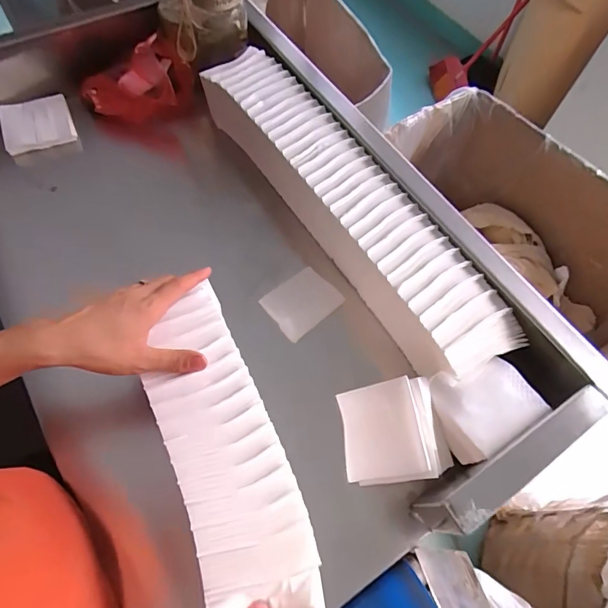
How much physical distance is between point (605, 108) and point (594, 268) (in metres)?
0.830

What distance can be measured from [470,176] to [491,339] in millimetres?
687

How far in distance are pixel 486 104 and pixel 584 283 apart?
45.0cm

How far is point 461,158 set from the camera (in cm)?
101.5

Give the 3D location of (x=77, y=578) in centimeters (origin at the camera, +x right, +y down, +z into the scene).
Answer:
(-19.1, 23.1, 35.5)

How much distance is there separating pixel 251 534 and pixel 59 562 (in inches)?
6.16

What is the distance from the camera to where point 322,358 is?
537 mm

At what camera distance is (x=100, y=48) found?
2.173ft

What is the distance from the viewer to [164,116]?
688 mm

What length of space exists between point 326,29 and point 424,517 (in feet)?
4.433

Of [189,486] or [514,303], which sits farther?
[514,303]

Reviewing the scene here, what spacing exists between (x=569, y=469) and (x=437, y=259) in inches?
33.67

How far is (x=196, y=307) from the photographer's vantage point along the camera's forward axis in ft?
1.470

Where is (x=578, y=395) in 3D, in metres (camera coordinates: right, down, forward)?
(0.272, 0.091, 0.418)

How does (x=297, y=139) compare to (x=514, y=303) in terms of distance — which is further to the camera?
(x=297, y=139)

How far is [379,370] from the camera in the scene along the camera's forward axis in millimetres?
531

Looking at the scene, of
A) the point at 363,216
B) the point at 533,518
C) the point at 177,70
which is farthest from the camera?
the point at 533,518

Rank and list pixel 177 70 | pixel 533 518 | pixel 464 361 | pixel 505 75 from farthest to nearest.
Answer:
pixel 505 75
pixel 533 518
pixel 177 70
pixel 464 361

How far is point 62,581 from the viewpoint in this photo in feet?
1.109

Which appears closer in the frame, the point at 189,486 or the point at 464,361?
the point at 189,486

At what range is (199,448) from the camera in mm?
381

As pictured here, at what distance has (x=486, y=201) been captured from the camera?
3.309 feet

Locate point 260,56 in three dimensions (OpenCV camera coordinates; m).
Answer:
(-0.066, -0.381, 0.647)
